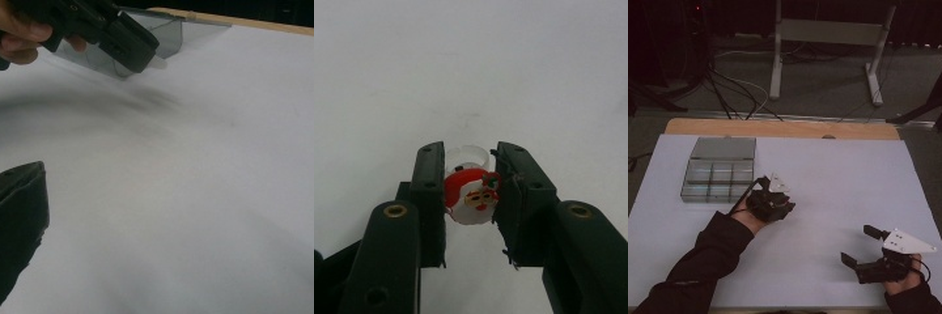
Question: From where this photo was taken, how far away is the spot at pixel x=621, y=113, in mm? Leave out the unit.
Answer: 206

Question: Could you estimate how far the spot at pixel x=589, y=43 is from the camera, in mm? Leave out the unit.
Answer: 238

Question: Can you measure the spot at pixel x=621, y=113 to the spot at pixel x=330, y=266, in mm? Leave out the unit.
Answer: 206

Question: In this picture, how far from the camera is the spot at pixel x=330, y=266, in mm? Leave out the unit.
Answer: 60

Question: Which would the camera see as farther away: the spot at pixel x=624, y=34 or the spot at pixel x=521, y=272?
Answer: spot at pixel x=624, y=34

